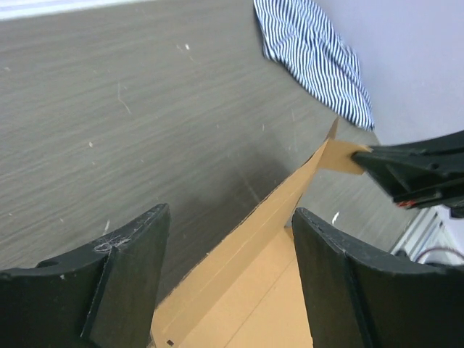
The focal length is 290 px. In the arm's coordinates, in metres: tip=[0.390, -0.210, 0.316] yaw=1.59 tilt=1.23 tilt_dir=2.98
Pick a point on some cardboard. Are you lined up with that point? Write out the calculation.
Cardboard: pixel (239, 300)
Where the gripper would land, going straight down: (133, 242)
Gap right in the image ≈ 0.172 m
Gap up in the image ≈ -0.084 m
Image right, in the arm's axes = (cos(yaw), sin(yaw)) = (cos(1.59), sin(1.59)) = (-0.019, 1.000)
Image up, in the arm's axes = (-sin(yaw), cos(yaw)) = (-1.000, -0.019)
Move = gap right * image right + gap up * image up = 0.172 * (-0.019, 1.000) + (-0.084) * (-1.000, -0.019) = (0.081, 0.174) m
Goal = tip + move = (0.390, -0.210) + (0.081, 0.174) = (0.471, -0.036) m
Distance to move = sqrt(0.081^2 + 0.174^2) = 0.192 m
Lined up (within 0.02 m)? 0.192 >= 0.02, so no
